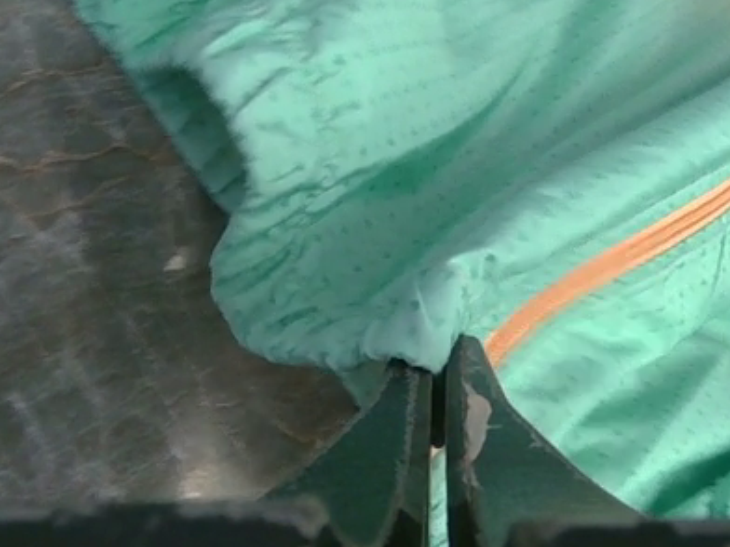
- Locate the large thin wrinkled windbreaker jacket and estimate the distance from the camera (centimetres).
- column 488, row 86, 24 centimeters
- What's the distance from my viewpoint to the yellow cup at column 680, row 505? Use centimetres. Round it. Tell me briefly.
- No yellow cup in view, so I can't say.
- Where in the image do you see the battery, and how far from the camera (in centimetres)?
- I don't see any battery in this image.
